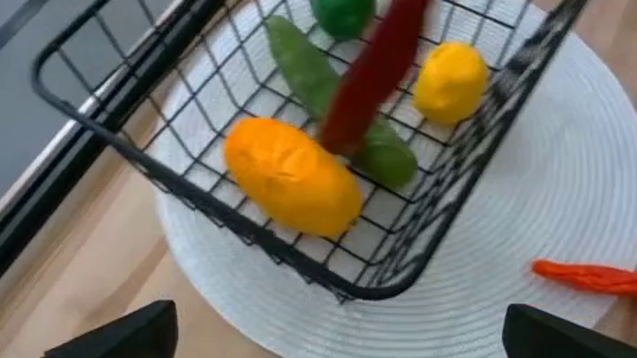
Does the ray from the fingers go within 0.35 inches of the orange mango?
no
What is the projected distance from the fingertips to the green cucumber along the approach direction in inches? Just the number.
10
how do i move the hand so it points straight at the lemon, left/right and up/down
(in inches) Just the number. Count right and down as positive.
[3, -2]
